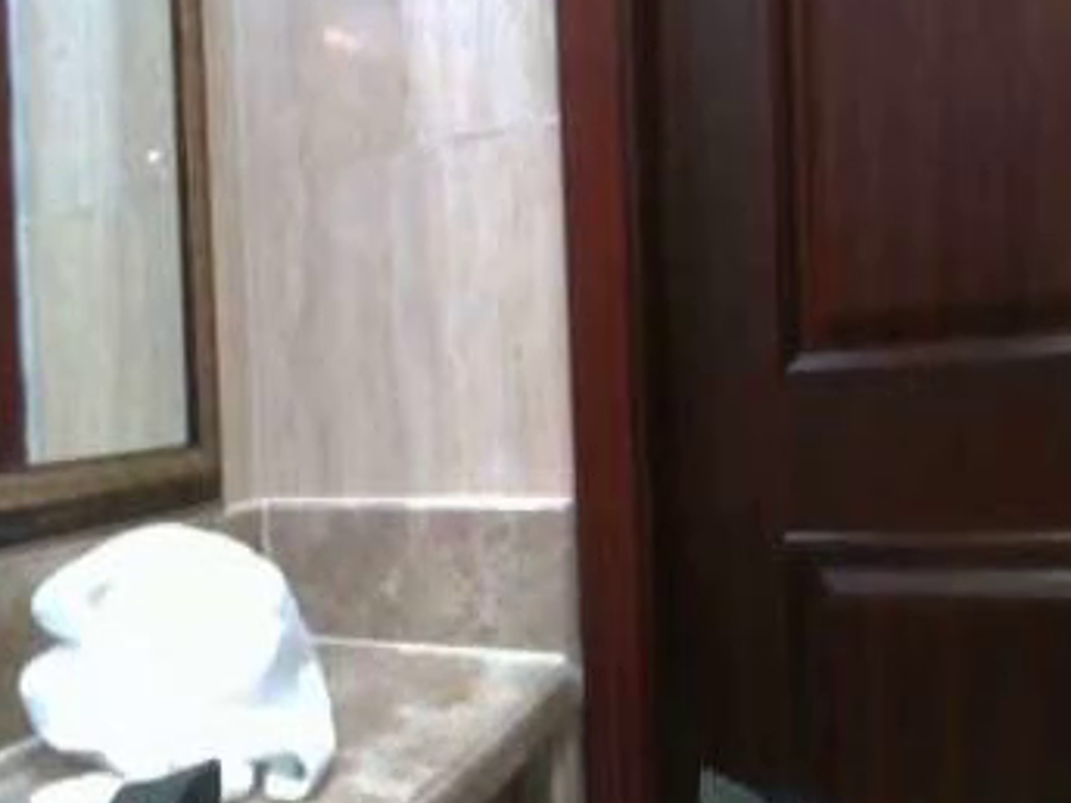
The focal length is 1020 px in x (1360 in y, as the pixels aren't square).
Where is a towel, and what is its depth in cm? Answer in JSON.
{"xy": [175, 652], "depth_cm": 76.8}
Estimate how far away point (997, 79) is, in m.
0.94
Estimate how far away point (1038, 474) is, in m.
0.94
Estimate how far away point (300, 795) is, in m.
0.71
